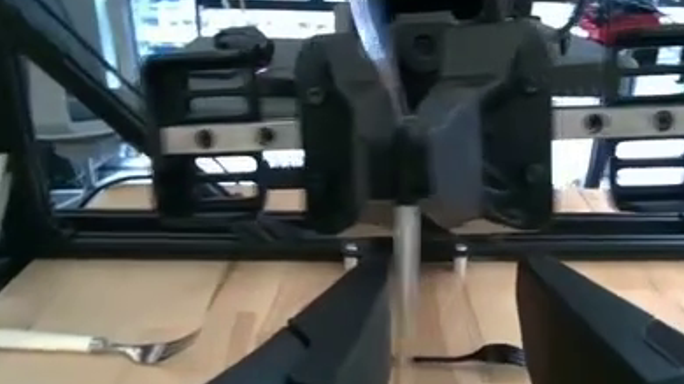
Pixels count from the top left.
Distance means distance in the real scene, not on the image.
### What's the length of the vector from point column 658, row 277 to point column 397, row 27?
around 48.9 cm

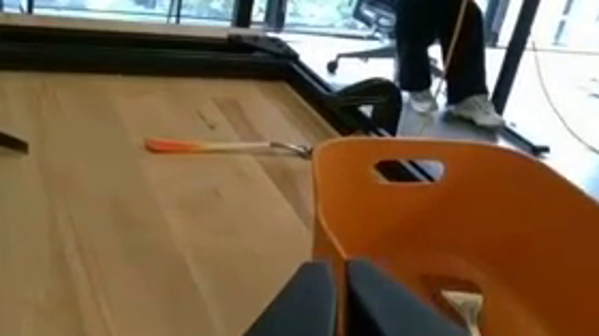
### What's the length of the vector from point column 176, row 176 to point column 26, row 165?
around 9.9 cm

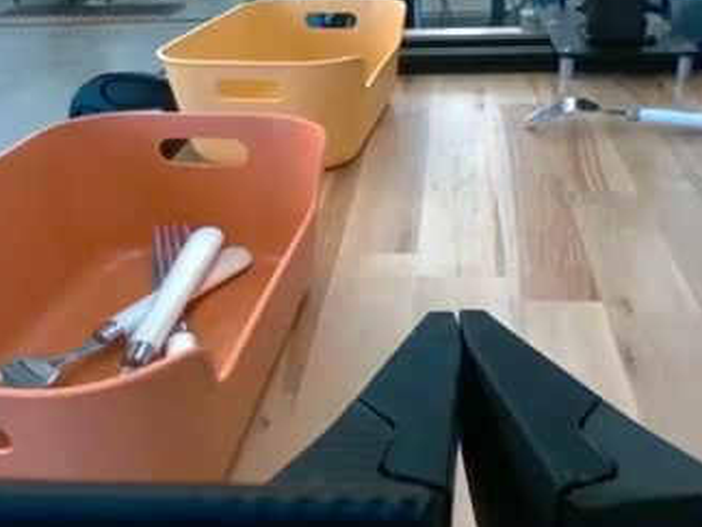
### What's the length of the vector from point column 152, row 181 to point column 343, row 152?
around 14.9 cm

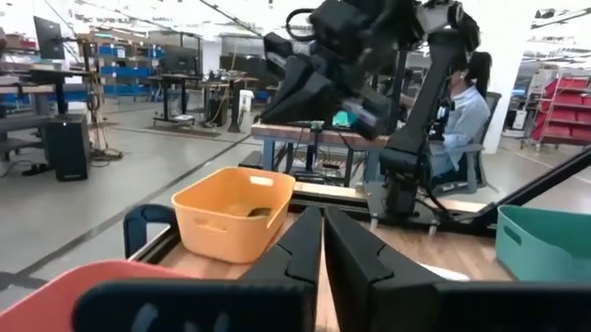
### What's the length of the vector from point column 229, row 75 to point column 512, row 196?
around 542.6 cm

